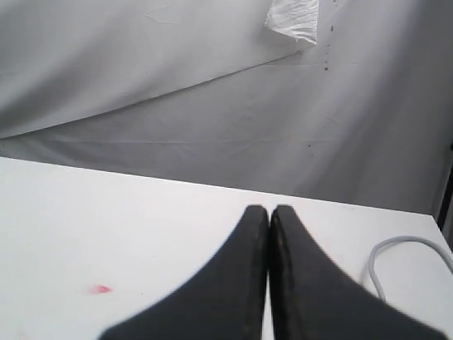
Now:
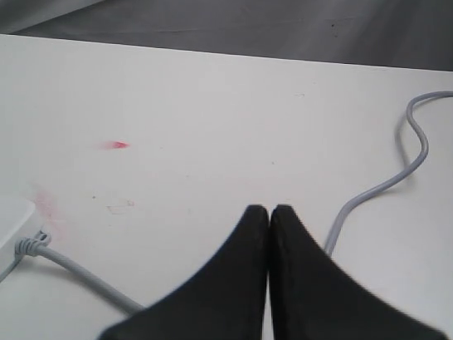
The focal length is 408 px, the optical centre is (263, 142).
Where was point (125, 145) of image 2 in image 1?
[108, 290]
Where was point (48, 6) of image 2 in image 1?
[46, 115]
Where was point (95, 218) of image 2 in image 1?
out of view
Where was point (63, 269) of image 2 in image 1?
out of view
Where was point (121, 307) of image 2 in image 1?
out of view
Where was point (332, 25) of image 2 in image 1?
[309, 145]
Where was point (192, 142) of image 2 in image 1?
[172, 288]
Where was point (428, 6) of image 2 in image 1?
[395, 134]
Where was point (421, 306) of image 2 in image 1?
out of view
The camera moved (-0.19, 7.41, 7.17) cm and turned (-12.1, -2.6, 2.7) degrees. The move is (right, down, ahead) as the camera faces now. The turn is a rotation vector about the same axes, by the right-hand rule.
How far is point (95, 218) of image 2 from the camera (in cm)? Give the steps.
In image 1: out of view, so can't triangulate
Depth by eye: about 36.3 cm
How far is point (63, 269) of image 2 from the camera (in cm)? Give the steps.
In image 1: out of view, so can't triangulate
Depth by eye: about 31.8 cm
